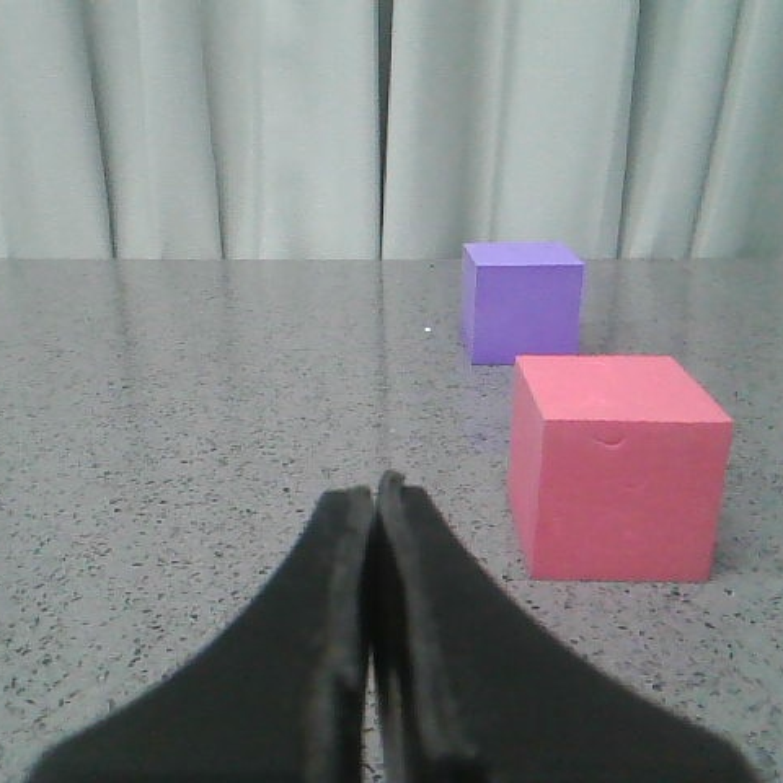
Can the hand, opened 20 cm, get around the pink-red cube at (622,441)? yes
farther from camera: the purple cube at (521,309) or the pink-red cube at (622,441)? purple cube
